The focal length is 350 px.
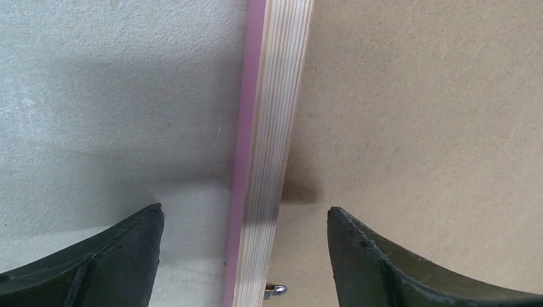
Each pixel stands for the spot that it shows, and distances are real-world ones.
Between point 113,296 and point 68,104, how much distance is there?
6.6cm

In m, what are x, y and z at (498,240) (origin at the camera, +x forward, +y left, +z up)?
(0.243, -0.155, -0.060)

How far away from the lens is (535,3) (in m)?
0.156

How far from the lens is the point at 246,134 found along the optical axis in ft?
0.449

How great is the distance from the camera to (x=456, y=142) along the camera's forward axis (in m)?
0.184

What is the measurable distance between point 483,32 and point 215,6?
0.119 meters

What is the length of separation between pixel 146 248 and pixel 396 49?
125 mm

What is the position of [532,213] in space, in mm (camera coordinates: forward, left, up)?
(241, -177, -41)

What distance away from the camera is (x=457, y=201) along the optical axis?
20.7 cm

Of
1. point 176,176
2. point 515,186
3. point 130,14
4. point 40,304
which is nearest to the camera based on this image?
point 40,304

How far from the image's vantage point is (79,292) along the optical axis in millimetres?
76

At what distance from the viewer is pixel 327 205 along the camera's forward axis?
0.587 feet

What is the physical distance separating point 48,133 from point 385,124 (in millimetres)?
139

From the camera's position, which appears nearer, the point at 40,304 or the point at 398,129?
the point at 40,304

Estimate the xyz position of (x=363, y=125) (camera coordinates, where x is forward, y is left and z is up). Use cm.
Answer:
(16.1, -4.1, 1.3)

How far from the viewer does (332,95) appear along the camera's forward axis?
0.485ft

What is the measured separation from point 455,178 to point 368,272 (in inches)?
5.15

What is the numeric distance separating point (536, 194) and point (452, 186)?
0.076 metres

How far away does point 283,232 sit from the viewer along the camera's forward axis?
179mm

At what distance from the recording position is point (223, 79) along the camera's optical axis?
0.130m

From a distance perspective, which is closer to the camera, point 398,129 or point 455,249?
point 398,129

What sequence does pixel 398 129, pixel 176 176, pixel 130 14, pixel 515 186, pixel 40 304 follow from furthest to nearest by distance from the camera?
1. pixel 515 186
2. pixel 398 129
3. pixel 176 176
4. pixel 130 14
5. pixel 40 304

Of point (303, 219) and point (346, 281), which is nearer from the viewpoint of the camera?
point (346, 281)
